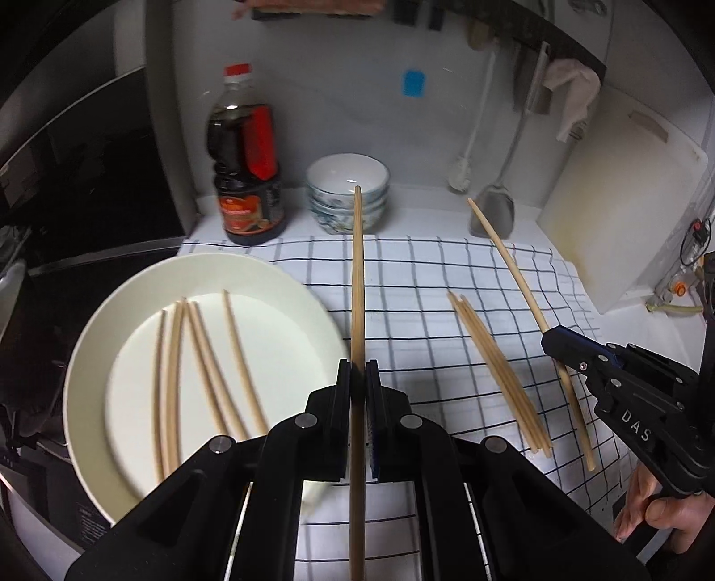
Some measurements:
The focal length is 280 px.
> Distance, point (162, 108) to point (191, 351)? (Unit: inches) Digits only.
13.0
> From this vantage point, how far off is point (430, 344)? (Unit: inches) Digits only.
12.3
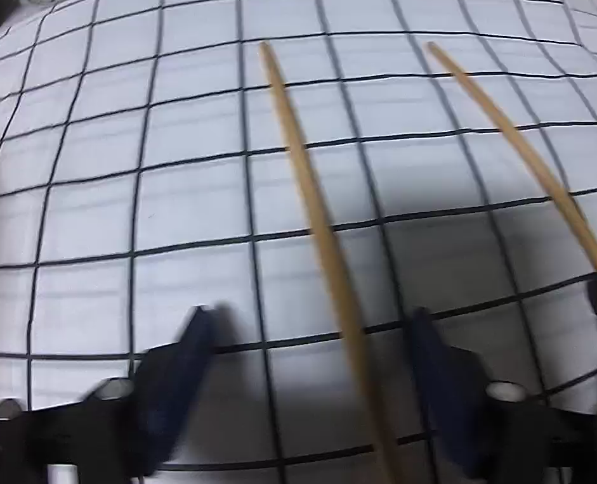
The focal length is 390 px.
> Distance, point (415, 388) to point (96, 168)? (Unit: inches) Digits only.
6.2
> From this vantage point, how far off is point (179, 352)? (Unit: inches) Digits only.
3.7
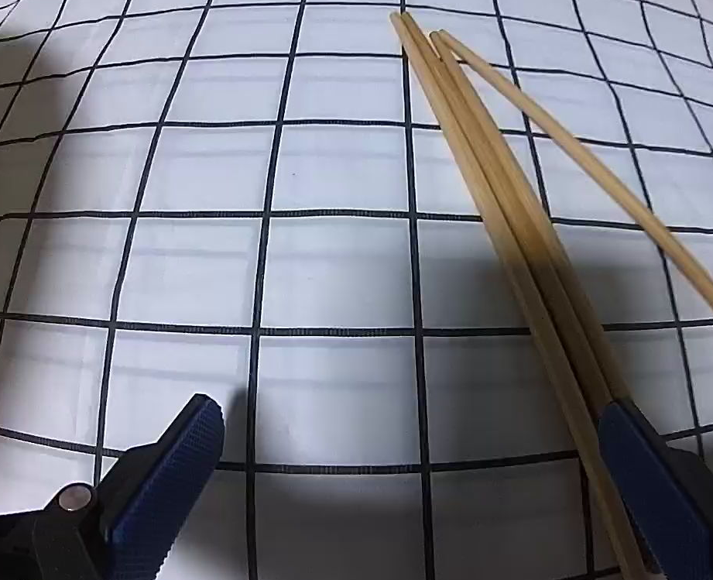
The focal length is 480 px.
> Distance, point (600, 517) to point (375, 427)? (Unit: inches) Digits only.
2.9
> From this vantage point, how far off is point (584, 173)? (Unit: inches) Digits only.
6.3
